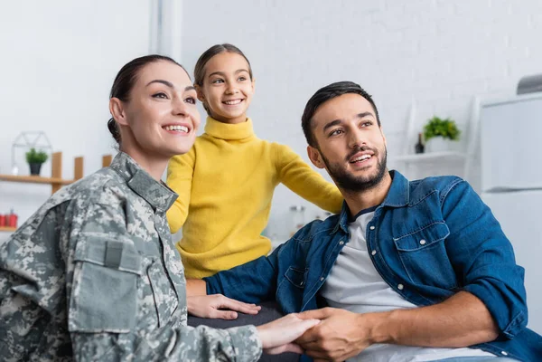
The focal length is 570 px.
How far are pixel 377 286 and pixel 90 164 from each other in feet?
13.1

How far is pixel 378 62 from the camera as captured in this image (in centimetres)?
406

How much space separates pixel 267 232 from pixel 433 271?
329cm

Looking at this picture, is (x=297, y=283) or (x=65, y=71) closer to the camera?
(x=297, y=283)

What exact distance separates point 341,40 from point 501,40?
4.00 ft

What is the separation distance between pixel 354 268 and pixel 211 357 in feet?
2.02

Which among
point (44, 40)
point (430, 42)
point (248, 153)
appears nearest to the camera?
point (248, 153)

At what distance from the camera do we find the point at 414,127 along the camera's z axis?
3844 millimetres

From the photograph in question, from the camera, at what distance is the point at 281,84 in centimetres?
470

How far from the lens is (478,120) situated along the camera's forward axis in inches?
139

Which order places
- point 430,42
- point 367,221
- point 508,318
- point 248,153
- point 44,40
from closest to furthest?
point 508,318 < point 367,221 < point 248,153 < point 430,42 < point 44,40

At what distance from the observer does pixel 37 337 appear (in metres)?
1.13

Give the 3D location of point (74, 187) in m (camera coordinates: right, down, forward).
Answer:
(-0.40, 0.01, 1.15)

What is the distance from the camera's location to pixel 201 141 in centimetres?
191

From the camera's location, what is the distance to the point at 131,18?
5.31m

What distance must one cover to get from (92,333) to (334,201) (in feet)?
3.24

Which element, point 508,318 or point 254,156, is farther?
point 254,156

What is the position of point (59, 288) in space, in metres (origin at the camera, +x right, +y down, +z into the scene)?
(-0.41, 0.21, 1.09)

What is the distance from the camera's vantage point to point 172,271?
1229 mm

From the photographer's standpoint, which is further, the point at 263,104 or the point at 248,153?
the point at 263,104

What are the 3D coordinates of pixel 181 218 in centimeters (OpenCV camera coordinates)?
(-27, 11, 168)

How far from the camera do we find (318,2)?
14.7 feet

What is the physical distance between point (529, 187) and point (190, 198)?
1.90 meters
